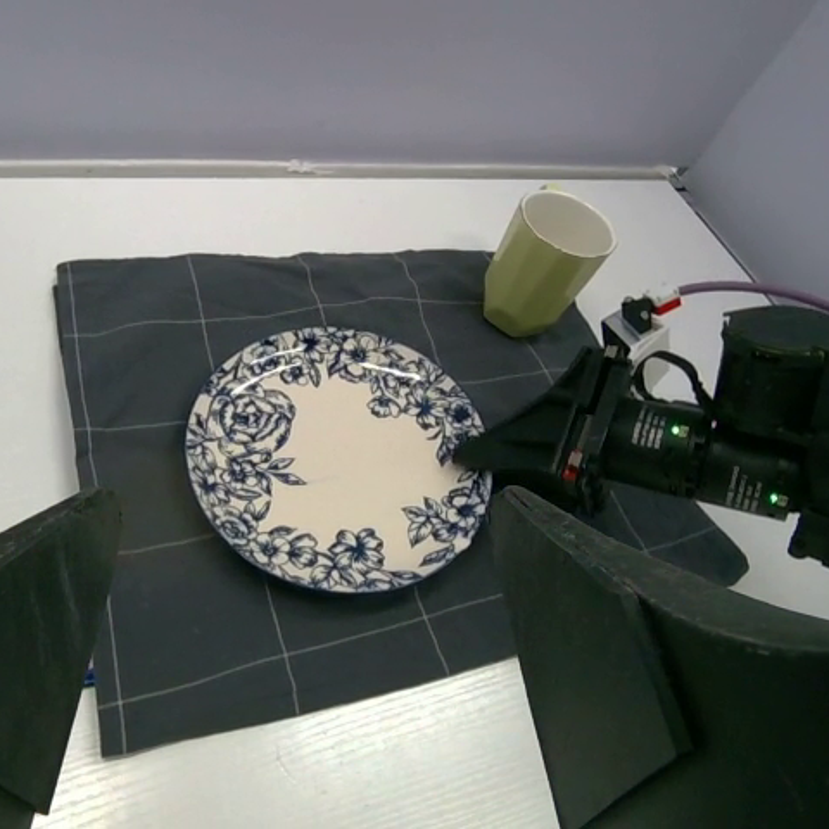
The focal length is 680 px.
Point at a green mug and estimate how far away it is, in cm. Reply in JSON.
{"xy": [558, 240], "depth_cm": 56.8}
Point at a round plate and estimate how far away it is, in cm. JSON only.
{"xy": [323, 432], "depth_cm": 49.6}
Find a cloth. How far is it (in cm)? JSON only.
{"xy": [209, 646], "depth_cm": 39.4}
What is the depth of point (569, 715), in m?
0.105
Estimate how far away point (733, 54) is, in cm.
75.7
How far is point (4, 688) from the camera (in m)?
0.099
